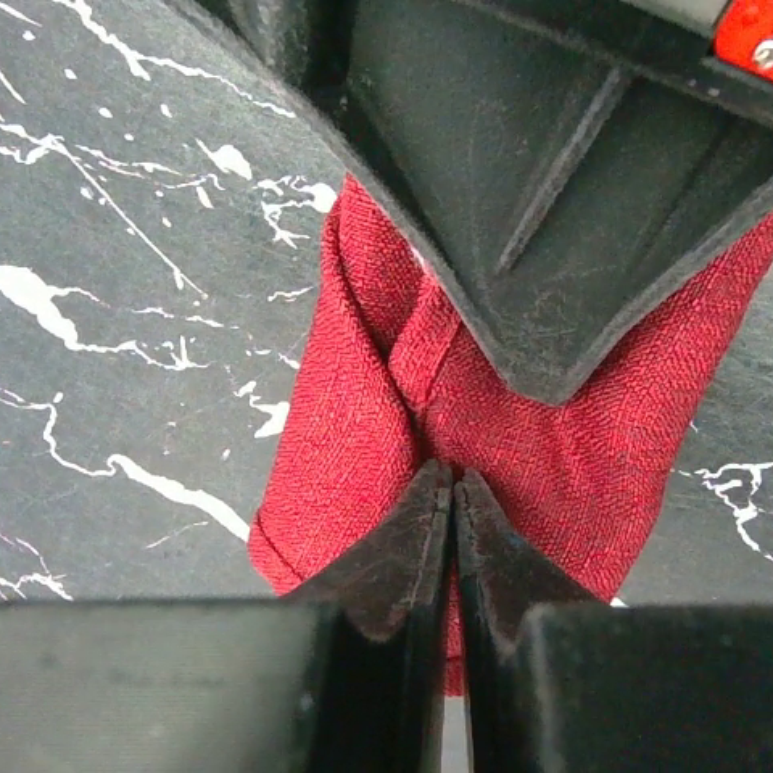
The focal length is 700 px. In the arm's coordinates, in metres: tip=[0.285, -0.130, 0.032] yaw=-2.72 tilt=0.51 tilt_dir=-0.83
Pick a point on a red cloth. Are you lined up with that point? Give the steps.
Red cloth: pixel (406, 401)
Spot straight below the gripper: (466, 436)
Offset right in the image ≈ -0.010 m
Offset up in the image ≈ 0.017 m
Image right, in the arm's axes = (cos(yaw), sin(yaw)) = (cos(-2.72), sin(-2.72)) = (-0.912, -0.409)
Image up, in the arm's axes = (-sin(yaw), cos(yaw)) = (0.409, -0.912)
Move = offset right × image right + offset up × image up = -0.010 × (-0.912, -0.409) + 0.017 × (0.409, -0.912) = (0.016, -0.011) m
New position = tip + move = (0.285, -0.130) + (0.016, -0.011) = (0.301, -0.141) m
Length of the move = √(0.016² + (-0.011)²) = 0.019 m
Lined up (within 0.02 m)? 0.019 < 0.02, so yes
